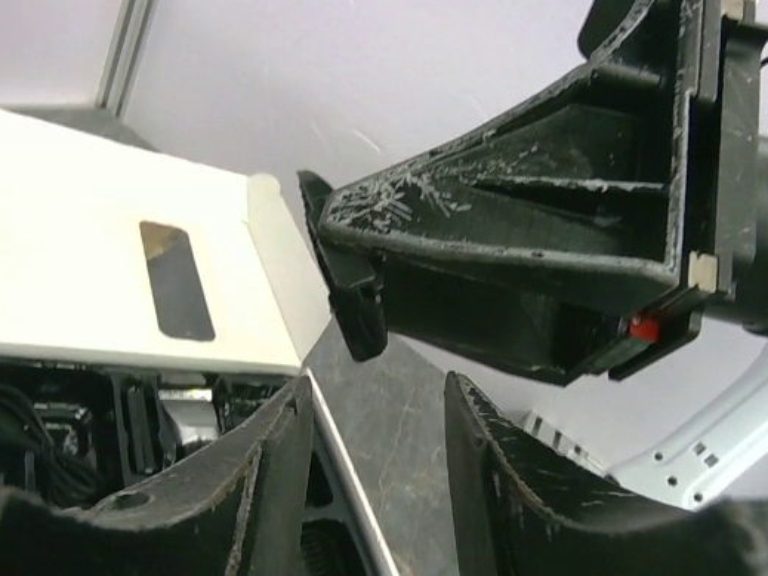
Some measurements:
Relative to my fingertips, how far to the side is the box at pixel (40, 224)?
left: 272 millimetres
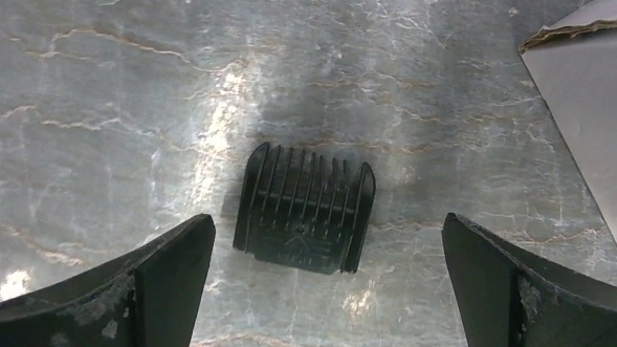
Relative to my fingertips, how far to the side is the box at pixel (599, 64)?
right: 71 millimetres
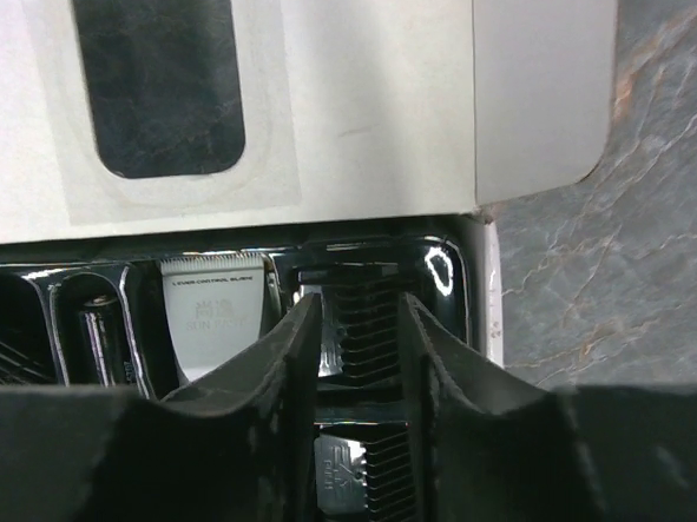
Relative to my fingertips, how far to the side is the small cylinder at pixel (110, 365)?
left: 89 millimetres
